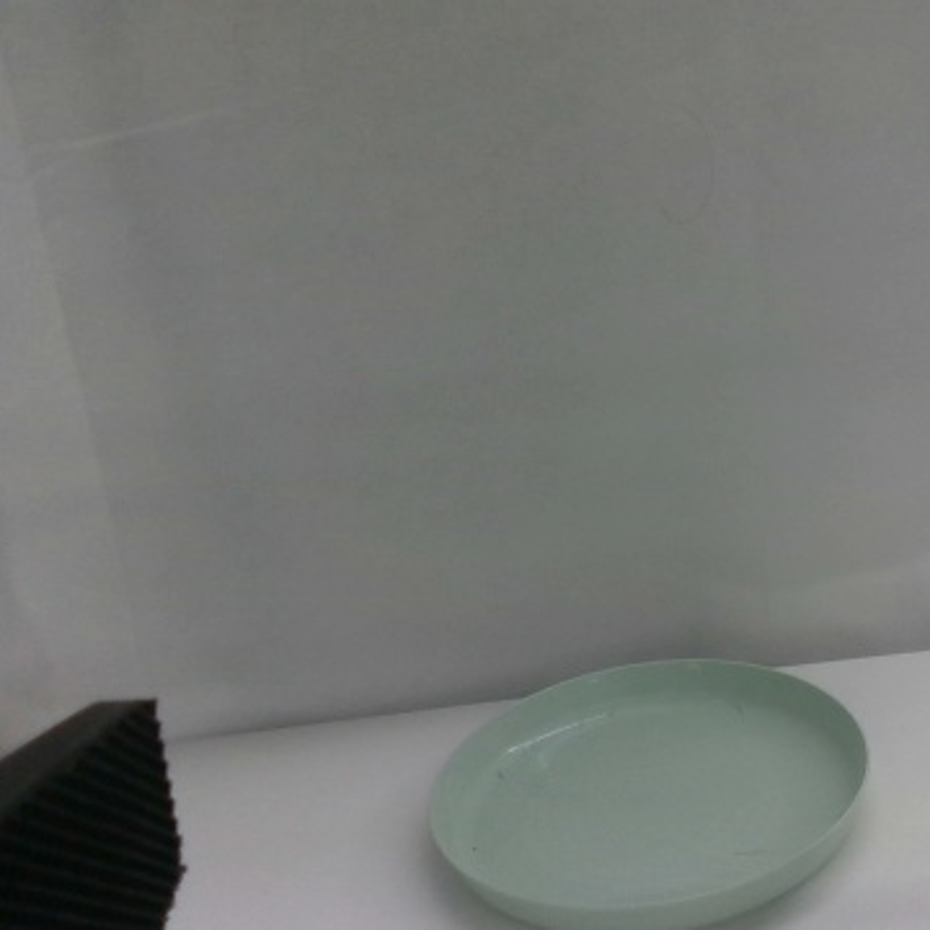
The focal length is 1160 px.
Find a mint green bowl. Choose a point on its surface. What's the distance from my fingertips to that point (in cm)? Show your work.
Where the fingertips would meet: at (656, 786), depth ≈ 11.9 cm
Mint green bowl: at (654, 786), depth ≈ 51.4 cm
Forward = object depth − fingertip depth = 51.4 − 11.9 = 39.5 cm
Right of the fingertips ≈ 2.4 cm
Down from the fingertips ≈ 10.7 cm
Distance = √(forward² + right² + down²) = √(39.5² + 2.4² + 10.7²) = 41.0 cm
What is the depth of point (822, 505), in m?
0.61
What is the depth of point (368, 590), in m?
0.61
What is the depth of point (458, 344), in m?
0.57
